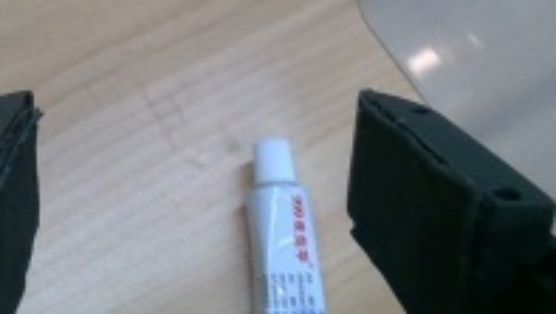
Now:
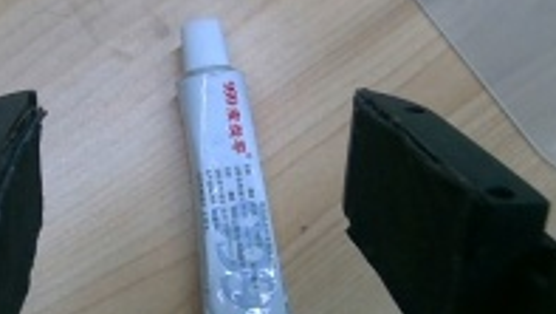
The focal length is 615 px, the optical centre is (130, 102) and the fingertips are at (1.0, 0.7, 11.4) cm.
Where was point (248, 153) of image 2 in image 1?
[310, 263]
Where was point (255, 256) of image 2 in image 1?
out of view
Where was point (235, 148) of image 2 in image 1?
[299, 257]
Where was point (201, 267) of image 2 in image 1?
out of view
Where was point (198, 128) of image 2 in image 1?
[267, 235]
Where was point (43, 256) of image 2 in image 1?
out of view
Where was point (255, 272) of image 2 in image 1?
out of view
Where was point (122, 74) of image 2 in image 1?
[195, 181]
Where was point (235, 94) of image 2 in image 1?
[302, 208]
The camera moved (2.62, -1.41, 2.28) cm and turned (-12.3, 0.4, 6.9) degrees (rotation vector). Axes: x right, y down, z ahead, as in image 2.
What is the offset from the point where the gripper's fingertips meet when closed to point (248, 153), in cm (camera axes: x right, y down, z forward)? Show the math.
Match in image 1: (310, 263)
Lens distortion: small
With the camera's turn undone = (310, 263) rotated by (12.3, -0.4, -6.9) degrees = (310, 106)
Disparity in x = 310 − 248 = 62 px
Pixels from centre = 310 − 130 = 180 px
Depth = (focal length × move right − pixels from centre × move ahead) / disparity = (615 × 2.62 − 180 × 2.28) / 62 = (1611.3 − 410.4) / 62 = 1200.9 / 62 = 19.4 cm
Right of the camera = (x − centre x) × depth / focal length = (248 − 130) × 19.4 / 615 = 3.7 cm
Down from the camera = (y − centre y) × depth / focal length = (153 − 102) × 19.4 / 615 = 1.6 cm
From the fingertips = (right, down, depth) − fingertips = (3.7, 1.6, 19.4) − (1.0, 0.7, 11.4) = (2.7, 0.9, 8.0) cm
Between the fingers? no
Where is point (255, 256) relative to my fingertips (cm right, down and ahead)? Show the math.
Match in image 1: out of view, so can't triangulate
Estimated depth ≈ 18.4 cm
Right of the camera = (x − centre x) × depth / focal length = (255 − 130) × 18.4 / 615 = 3.7 cm
Down from the camera = (y − centre y) × depth / focal length = (256 − 102) × 18.4 / 615 = 4.6 cm
From the fingertips = (right, down, depth) − fingertips = (3.7, 4.6, 18.4) − (1.0, 0.7, 11.4) = (2.7, 3.9, 7.0) cm
Between the fingers? no
